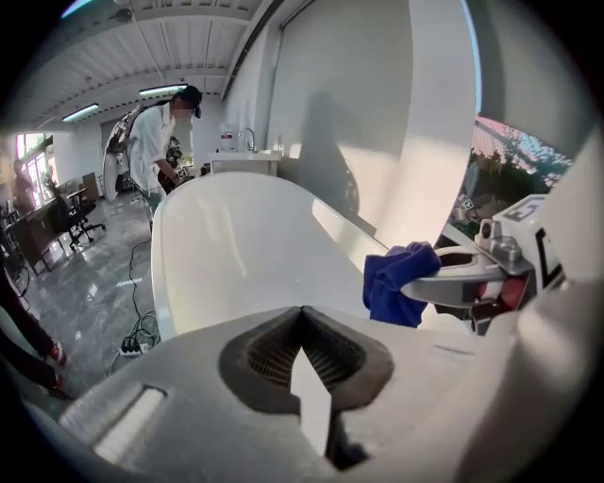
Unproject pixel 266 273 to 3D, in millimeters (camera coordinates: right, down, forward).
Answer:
(-198, 183, 776)

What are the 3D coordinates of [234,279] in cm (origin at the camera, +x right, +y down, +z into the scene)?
(-34.7, 20.2, 68.1)

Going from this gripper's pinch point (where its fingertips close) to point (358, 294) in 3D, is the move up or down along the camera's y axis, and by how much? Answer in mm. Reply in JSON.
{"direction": "down", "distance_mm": 171}

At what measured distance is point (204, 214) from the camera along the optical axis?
58.1cm

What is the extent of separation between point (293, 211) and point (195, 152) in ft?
14.876

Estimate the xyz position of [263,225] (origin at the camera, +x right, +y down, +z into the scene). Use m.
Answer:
(-0.208, -0.081, 0.763)

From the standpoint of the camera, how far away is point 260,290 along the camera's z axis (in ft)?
2.408

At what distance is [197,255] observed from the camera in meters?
0.529

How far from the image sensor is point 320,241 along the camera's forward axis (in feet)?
2.230

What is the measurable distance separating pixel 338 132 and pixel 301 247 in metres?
0.698

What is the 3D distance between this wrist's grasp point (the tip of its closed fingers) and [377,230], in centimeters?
50.1

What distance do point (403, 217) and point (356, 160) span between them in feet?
1.353

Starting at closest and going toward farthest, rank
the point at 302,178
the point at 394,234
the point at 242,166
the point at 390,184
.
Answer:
the point at 394,234, the point at 390,184, the point at 242,166, the point at 302,178

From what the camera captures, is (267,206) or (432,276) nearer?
(432,276)

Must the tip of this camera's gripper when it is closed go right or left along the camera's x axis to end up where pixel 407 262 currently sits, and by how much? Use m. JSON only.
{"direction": "right", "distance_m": 0.094}

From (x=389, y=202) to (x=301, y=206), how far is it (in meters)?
0.434

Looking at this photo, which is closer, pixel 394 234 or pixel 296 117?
pixel 394 234

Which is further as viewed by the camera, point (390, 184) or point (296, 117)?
point (296, 117)

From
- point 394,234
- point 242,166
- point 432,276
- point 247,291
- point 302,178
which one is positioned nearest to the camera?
point 432,276

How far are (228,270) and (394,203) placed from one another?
777mm

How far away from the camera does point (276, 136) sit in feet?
4.095

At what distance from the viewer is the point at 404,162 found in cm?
36.7

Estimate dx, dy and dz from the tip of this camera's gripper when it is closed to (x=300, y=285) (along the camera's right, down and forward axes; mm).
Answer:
(-14, 194, 654)

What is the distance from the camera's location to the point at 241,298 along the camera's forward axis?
67.5 centimetres

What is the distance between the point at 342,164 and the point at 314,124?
40.9cm

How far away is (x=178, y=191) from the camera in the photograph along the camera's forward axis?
492mm

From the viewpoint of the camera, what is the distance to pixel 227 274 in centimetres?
65.6
